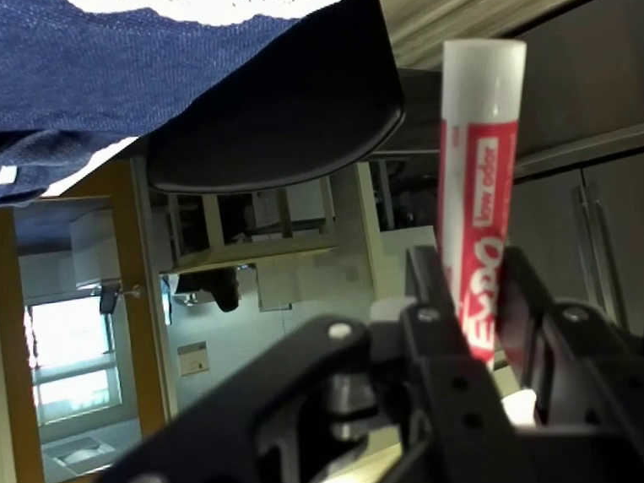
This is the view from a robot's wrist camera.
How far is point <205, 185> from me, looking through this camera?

1030 millimeters

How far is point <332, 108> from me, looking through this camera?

905 millimeters

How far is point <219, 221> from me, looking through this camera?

4767 millimeters

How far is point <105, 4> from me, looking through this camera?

469 millimeters

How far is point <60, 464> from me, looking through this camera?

4185 millimeters

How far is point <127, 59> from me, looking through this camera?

580 millimeters

